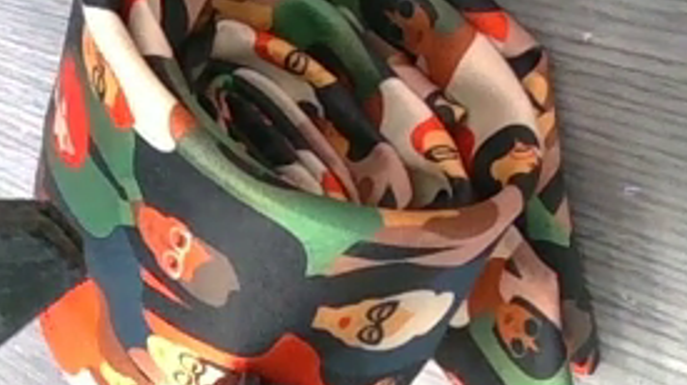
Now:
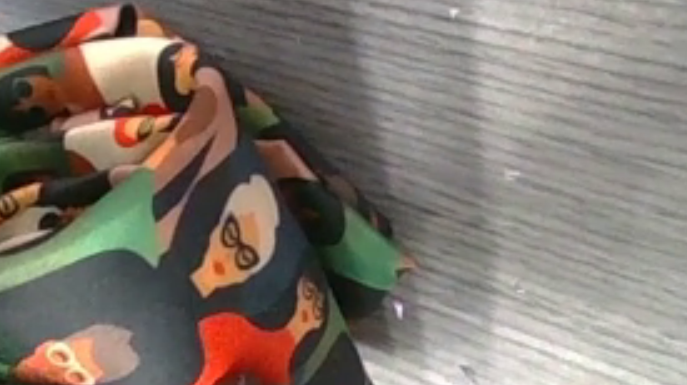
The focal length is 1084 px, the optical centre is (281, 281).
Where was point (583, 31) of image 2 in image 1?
out of view
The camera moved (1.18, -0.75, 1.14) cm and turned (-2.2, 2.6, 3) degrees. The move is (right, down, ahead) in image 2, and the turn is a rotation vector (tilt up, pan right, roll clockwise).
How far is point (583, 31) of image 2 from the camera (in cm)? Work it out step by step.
In image 1: out of view, so can't triangulate
Depth ≈ 13.1 cm
